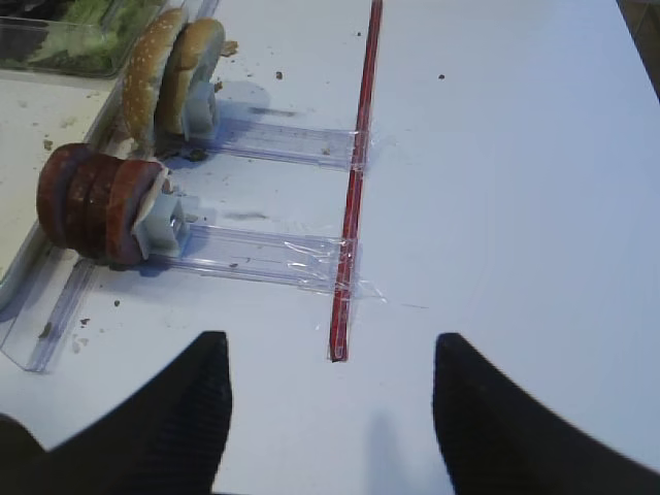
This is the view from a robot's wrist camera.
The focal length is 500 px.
Between the patties at (98, 206) and the sesame buns at (170, 77), the end-of-arm tool is nearest to the patties.
